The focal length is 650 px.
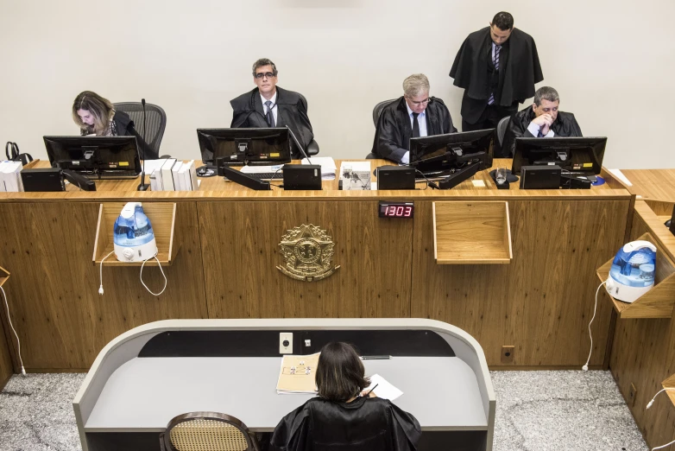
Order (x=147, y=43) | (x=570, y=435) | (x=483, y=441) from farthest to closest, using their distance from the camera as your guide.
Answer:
(x=147, y=43) → (x=570, y=435) → (x=483, y=441)

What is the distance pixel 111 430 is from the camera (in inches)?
96.9

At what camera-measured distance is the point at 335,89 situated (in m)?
6.22

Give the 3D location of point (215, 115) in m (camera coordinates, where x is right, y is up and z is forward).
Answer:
(-1.20, 1.08, 6.36)

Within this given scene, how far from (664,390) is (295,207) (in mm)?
1975

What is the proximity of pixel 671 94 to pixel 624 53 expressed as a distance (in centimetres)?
65

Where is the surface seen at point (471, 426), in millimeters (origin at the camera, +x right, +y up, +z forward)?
(508, -760, 2447)

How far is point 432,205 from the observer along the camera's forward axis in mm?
3412

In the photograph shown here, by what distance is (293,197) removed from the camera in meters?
3.42

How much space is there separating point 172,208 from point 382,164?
5.41ft

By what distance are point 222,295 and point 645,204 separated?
2.35 m

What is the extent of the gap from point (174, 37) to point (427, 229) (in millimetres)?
3699

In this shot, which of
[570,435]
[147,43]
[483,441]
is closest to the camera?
[483,441]

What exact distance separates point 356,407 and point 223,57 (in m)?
4.63

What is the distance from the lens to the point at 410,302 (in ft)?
12.0

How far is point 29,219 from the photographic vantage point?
349 cm

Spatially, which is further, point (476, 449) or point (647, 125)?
point (647, 125)

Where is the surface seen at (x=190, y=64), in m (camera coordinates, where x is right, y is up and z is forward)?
(-1.40, 1.53, 6.13)

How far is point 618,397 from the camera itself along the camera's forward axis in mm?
3570

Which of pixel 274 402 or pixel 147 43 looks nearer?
pixel 274 402

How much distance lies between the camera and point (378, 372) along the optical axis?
2715mm

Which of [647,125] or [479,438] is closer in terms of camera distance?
[479,438]

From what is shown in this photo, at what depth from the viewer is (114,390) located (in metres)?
2.64
